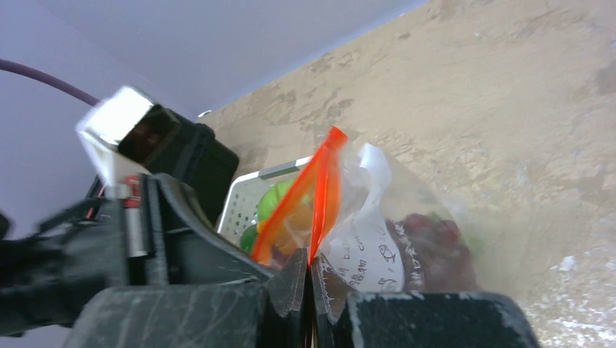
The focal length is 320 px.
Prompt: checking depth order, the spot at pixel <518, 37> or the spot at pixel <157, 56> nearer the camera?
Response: the spot at pixel <518, 37>

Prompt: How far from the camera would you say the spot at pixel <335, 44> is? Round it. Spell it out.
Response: seventy-one centimetres

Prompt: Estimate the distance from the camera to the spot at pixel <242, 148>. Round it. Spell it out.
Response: seventy-five centimetres

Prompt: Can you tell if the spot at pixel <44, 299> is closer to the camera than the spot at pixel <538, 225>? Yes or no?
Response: yes

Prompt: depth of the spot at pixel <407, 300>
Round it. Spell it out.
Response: three centimetres

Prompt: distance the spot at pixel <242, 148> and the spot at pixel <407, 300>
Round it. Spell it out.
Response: seventy-four centimetres

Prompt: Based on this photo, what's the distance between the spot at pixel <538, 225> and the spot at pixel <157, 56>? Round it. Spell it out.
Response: ninety-one centimetres

